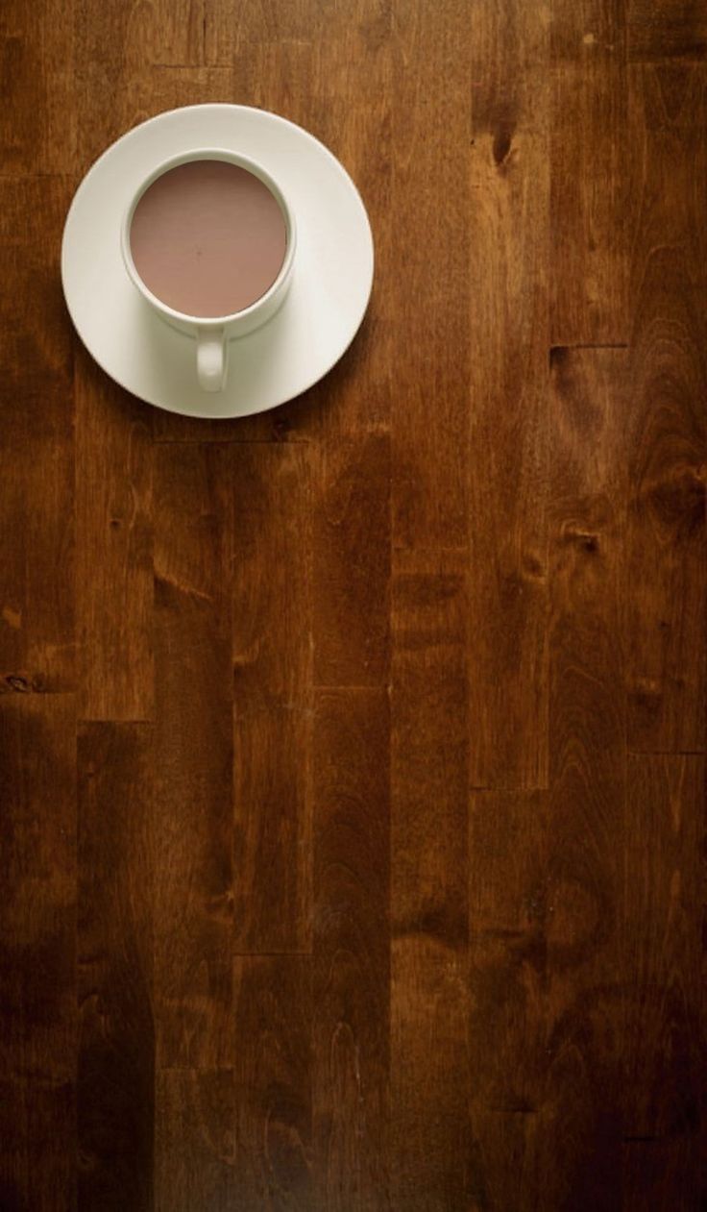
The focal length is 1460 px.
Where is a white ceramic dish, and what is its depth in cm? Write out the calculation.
Position in the image: (304, 306)
Edge pixels: (66, 298), (370, 233)
Apparent span = sqrt((370 - 66)^2 + (298 - 233)^2) = 311 px
True span: about 15.4 cm
Distance from the camera = focal length * true span / apparent span = 1460 * 15.4 / 311 = 72.3 cm
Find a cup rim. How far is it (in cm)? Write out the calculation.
Position in the image: (209, 157)
Edge pixels: (203, 326), (214, 147)
Apparent span = sqrt((214 - 203)^2 + (326 - 147)^2) = 179 px
True span: about 8.4 cm
Distance from the camera = focal length * true span / apparent span = 1460 * 8.4 / 179 = 68.5 cm
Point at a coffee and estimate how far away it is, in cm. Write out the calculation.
Position in the image: (208, 237)
Edge pixels: (190, 160), (224, 314)
Apparent span = sqrt((224 - 190)^2 + (314 - 160)^2) = 158 px
True span: about 7.4 cm
Distance from the camera = focal length * true span / apparent span = 1460 * 7.4 / 158 = 68.4 cm
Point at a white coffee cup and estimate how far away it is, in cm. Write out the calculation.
Position in the image: (218, 325)
Edge pixels: (208, 148), (221, 390)
Apparent span = sqrt((221 - 208)^2 + (390 - 148)^2) = 242 px
True span: about 11.5 cm
Distance from the camera = focal length * true span / apparent span = 1460 * 11.5 / 242 = 69.4 cm
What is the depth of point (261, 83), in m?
0.748
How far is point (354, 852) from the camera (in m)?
0.761
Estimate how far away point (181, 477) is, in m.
0.757
